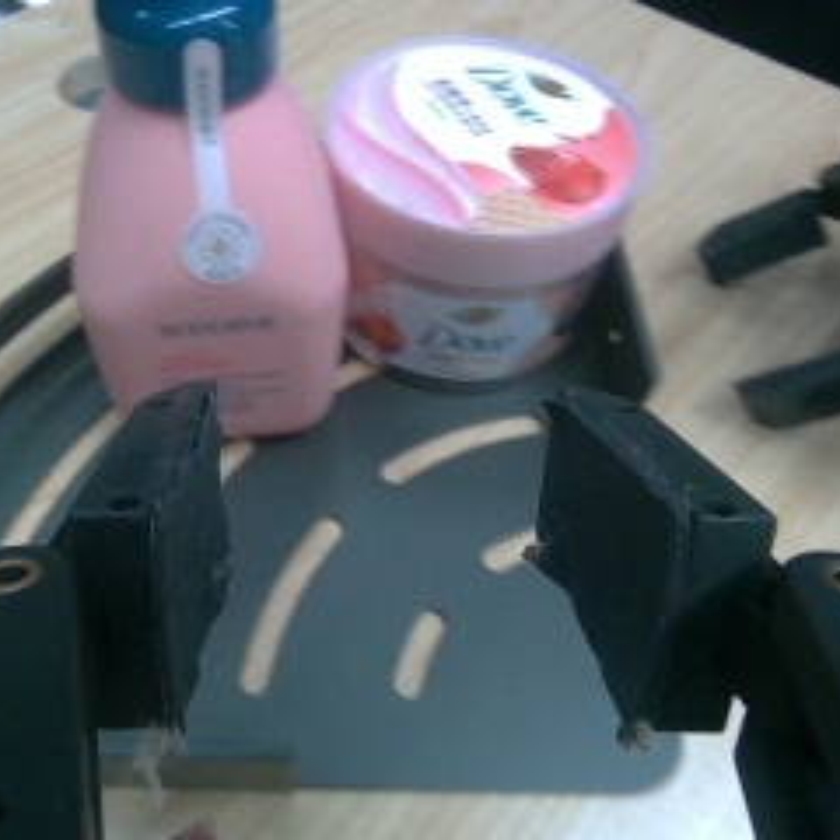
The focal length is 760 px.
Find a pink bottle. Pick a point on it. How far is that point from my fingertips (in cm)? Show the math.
Where the fingertips would meet: pixel (379, 471), depth ≈ 11.4 cm
Pink bottle: pixel (208, 267), depth ≈ 17.5 cm
Forward = object depth − fingertip depth = 17.5 − 11.4 = 6.1 cm
Right of the fingertips ≈ -3.4 cm
Down from the fingertips ≈ -4.3 cm
Straight-line distance = √(forward² + right² + down²) = √(6.1² + (-3.4)² + (-4.3)²) = 8.2 cm
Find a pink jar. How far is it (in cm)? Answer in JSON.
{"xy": [488, 152], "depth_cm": 21.7}
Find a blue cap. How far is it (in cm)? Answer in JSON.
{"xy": [141, 61], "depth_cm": 15.0}
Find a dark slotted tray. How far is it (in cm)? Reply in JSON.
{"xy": [509, 722], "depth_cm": 19.7}
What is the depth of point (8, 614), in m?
0.067
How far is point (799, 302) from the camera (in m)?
0.286
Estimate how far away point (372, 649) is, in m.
0.208
